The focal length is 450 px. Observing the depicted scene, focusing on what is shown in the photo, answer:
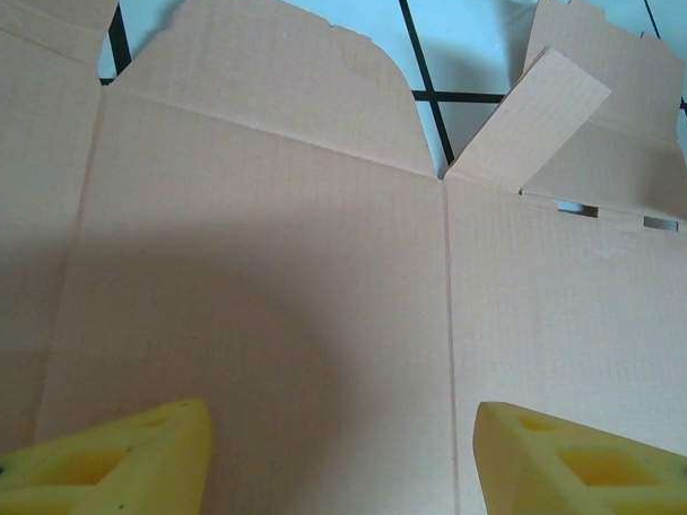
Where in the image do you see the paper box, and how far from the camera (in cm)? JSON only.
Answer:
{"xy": [259, 281], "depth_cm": 11.2}

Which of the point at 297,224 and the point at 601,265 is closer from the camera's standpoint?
the point at 297,224

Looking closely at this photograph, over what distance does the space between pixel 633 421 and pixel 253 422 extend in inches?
5.98

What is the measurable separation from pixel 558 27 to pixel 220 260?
0.646 ft

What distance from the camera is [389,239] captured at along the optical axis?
135 millimetres

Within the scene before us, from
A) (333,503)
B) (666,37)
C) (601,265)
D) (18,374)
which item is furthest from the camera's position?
(666,37)

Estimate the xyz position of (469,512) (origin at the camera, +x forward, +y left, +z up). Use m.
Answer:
(0.127, -0.036, -0.073)

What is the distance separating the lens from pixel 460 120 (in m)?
0.164

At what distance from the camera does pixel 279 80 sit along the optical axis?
0.129 meters

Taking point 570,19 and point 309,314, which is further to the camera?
point 570,19

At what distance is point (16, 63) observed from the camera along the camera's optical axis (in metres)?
0.096

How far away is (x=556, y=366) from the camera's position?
6.25 inches

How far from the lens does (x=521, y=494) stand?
73mm

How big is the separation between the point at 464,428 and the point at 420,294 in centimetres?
4.2

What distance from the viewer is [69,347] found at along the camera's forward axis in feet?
0.293

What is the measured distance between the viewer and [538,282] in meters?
0.164

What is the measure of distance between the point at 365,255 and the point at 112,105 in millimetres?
75

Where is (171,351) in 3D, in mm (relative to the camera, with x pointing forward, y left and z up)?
(99, 38, -21)
